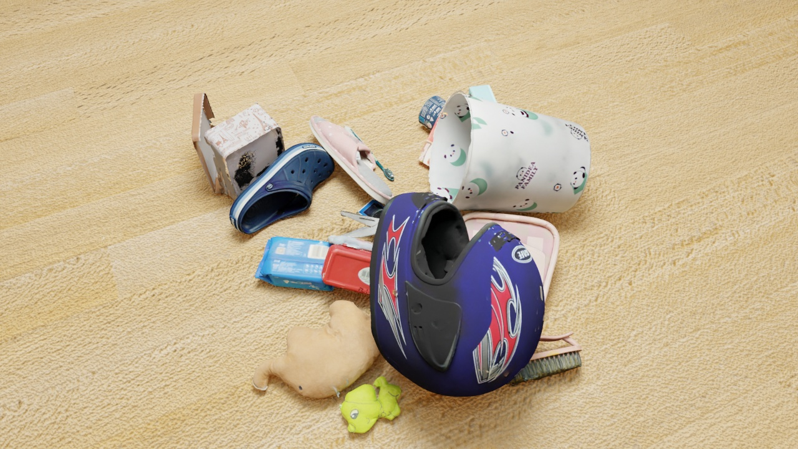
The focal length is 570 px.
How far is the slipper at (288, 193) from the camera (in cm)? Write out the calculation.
Edges: (238, 230), (324, 148)
True span across the view ≈ 23.5 cm
Span in the image = √((324 − 238)² + (230 − 148)²) = 119 px
Depth = focal length × true span ÷ span in the image = 570 × 23.5 ÷ 119 = 112.6 cm
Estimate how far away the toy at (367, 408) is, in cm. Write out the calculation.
Edges: (343, 417), (401, 389)
True span across the view ≈ 10.5 cm
Span in the image = √((401 − 343)² + (417 − 389)²) = 64 px
Depth = focal length × true span ÷ span in the image = 570 × 10.5 ÷ 64 = 93.5 cm
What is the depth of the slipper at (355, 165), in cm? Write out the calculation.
Edges: (312, 116), (392, 195)
True span across the view ≈ 23.7 cm
Span in the image = √((392 − 312)² + (195 − 116)²) = 112 px
Depth = focal length × true span ÷ span in the image = 570 × 23.7 ÷ 112 = 120.6 cm
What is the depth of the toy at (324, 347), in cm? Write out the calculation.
Edges: (261, 390), (351, 301)
True span across the view ≈ 21.3 cm
Span in the image = √((351 − 261)² + (390 − 301)²) = 127 px
Depth = focal length × true span ÷ span in the image = 570 × 21.3 ÷ 127 = 95.6 cm
